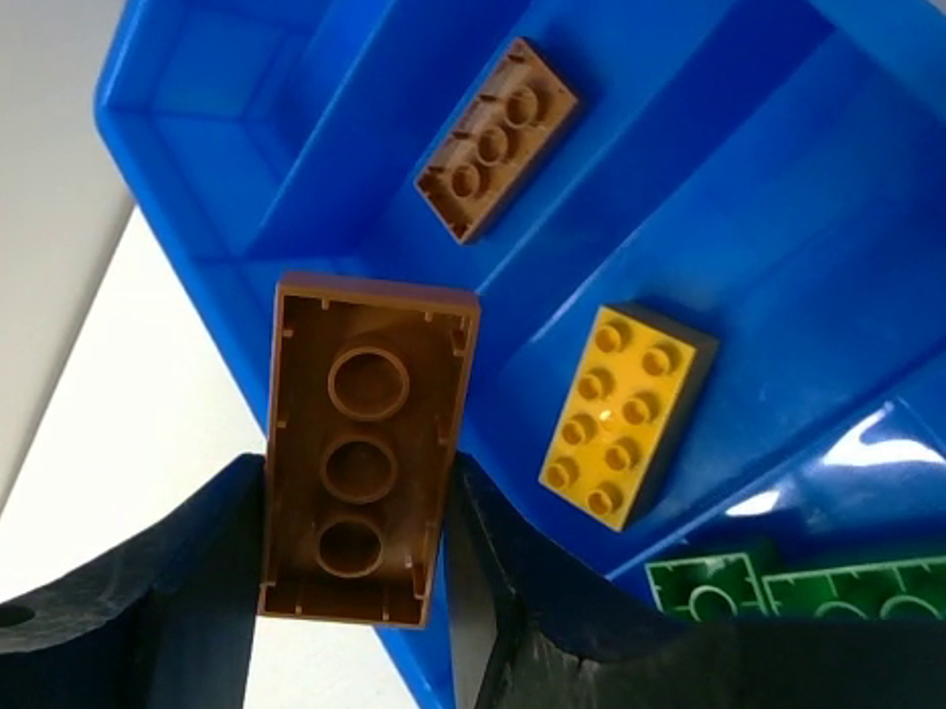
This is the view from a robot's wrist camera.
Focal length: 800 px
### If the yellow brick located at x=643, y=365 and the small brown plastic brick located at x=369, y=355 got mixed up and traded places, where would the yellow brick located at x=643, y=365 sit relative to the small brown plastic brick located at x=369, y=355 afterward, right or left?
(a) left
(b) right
a

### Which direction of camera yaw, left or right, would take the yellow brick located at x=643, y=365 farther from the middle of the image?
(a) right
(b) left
b

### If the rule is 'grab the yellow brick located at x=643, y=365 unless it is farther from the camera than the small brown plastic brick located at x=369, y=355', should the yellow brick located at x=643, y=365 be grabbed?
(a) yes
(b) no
b

